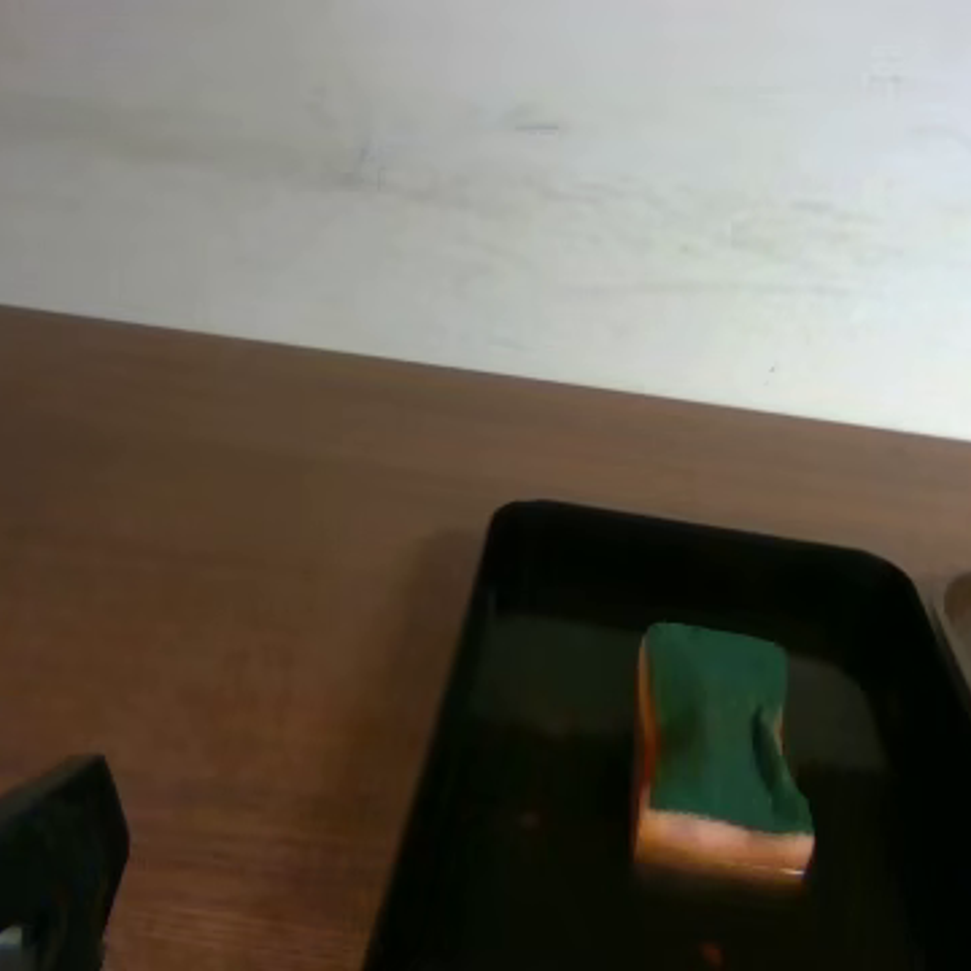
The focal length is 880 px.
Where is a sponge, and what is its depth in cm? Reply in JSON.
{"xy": [724, 810], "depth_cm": 28.1}
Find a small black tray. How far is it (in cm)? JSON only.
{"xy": [519, 894], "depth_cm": 27.4}
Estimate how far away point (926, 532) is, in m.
0.52
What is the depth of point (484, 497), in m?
0.48
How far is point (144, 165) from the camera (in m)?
0.59
